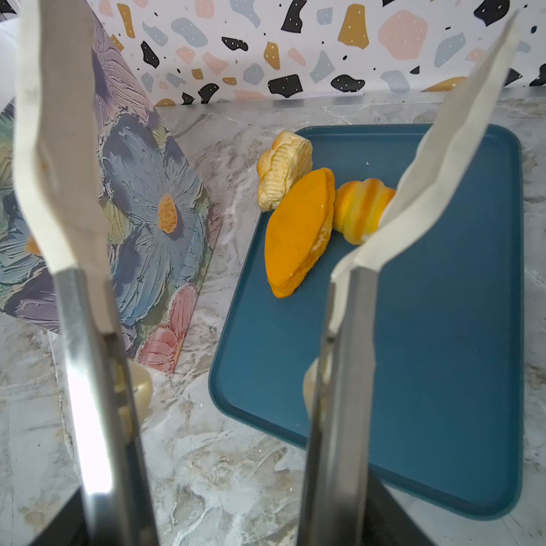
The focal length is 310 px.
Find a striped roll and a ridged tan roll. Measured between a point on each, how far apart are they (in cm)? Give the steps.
Striped roll: pixel (360, 210), depth ≈ 32.0 cm
Ridged tan roll: pixel (282, 170), depth ≈ 34.1 cm
Difference across the image ≈ 9.1 cm
Depth difference = 34.1 − 32.0 = 2.1 cm
Straight-line distance = √(difference across the image² + depth difference²) = √(9.1² + 2.1²) = 9.3 cm
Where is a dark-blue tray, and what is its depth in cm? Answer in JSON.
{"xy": [438, 378], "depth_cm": 27.6}
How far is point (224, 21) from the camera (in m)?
0.463
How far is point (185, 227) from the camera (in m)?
0.351
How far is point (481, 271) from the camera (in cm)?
30.2
